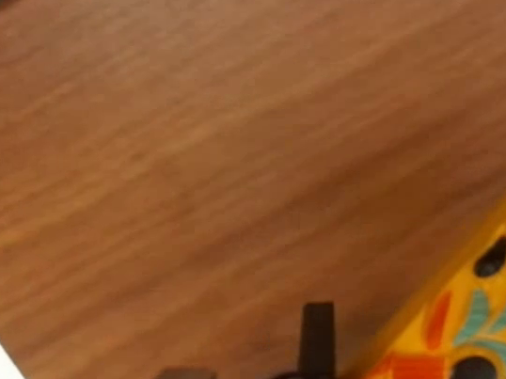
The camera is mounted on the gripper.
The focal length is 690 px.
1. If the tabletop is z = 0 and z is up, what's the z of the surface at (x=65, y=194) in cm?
0.0 cm
